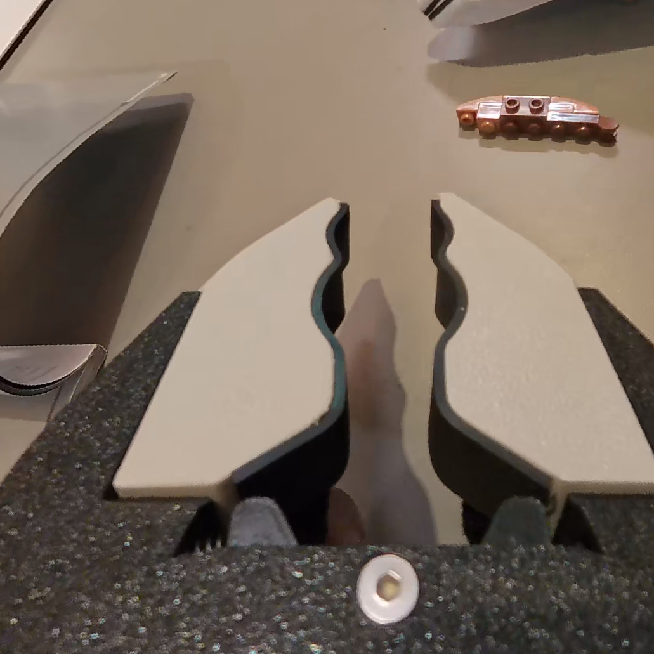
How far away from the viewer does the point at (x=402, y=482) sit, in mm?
Its depth is about 151 mm.
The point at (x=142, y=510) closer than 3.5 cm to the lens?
No
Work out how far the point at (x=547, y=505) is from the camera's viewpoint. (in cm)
6.4 cm or so.
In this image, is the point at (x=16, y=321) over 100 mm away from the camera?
Yes
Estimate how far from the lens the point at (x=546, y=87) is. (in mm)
About 164 mm.
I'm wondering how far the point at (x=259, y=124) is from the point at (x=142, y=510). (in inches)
It comes to 7.0 in.
